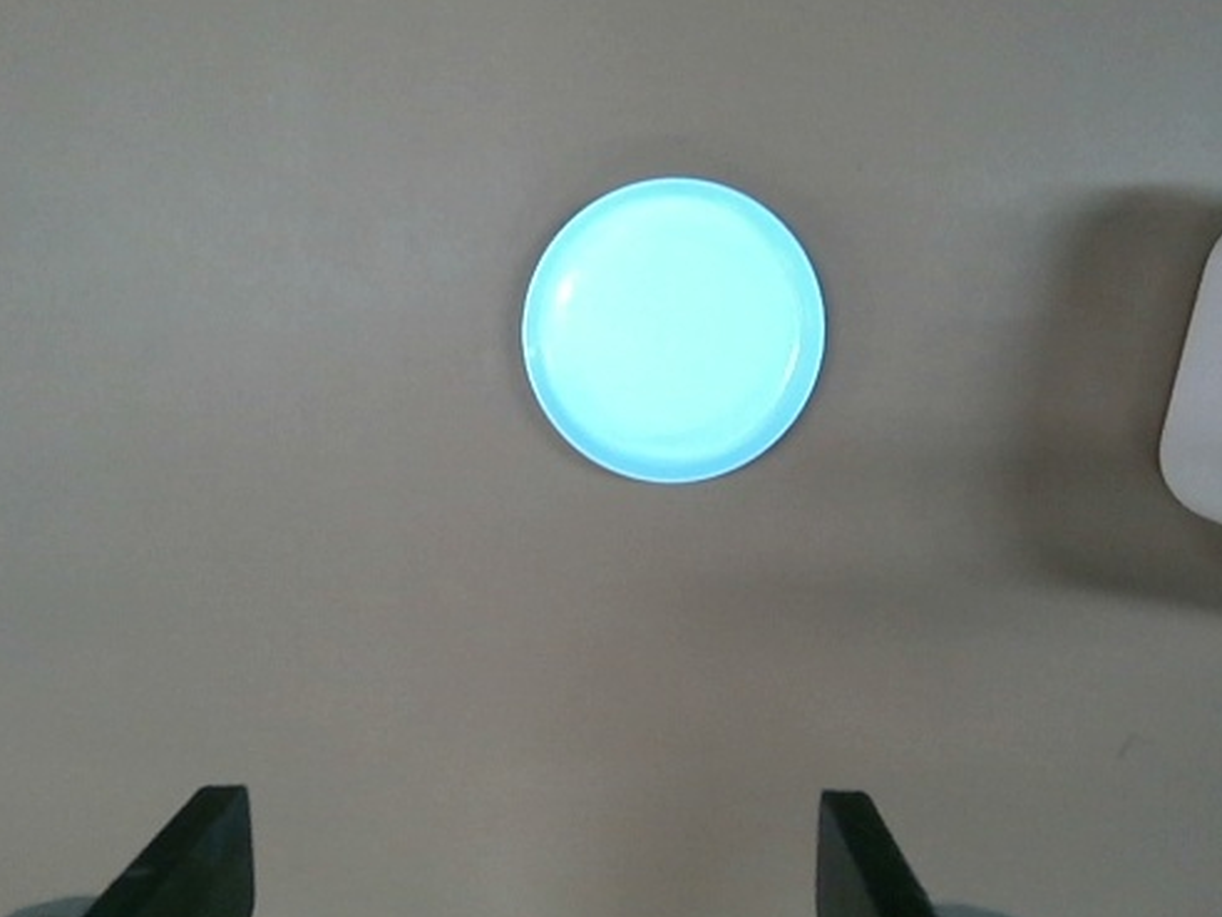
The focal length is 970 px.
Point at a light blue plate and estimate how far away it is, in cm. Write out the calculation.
Location: (671, 331)
Endpoints: (522, 330), (823, 330)
Size in pixels = 823 − 522 = 301 px
Actual size ≈ 18.5 cm
Depth = focal length × actual size / size in pixels = 970 × 18.5 / 301 = 59.6 cm
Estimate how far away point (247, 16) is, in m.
0.590
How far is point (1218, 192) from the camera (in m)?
0.588
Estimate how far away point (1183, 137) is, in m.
0.584
